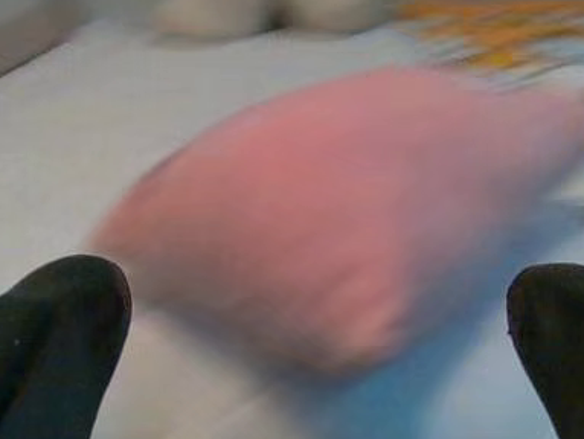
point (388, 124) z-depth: 40.4cm
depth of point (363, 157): 37.4cm
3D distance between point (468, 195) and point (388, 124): 6.9cm
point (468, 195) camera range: 39.6cm
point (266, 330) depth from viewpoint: 35.1cm
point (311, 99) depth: 42.9cm
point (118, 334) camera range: 9.8cm
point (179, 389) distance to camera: 40.1cm
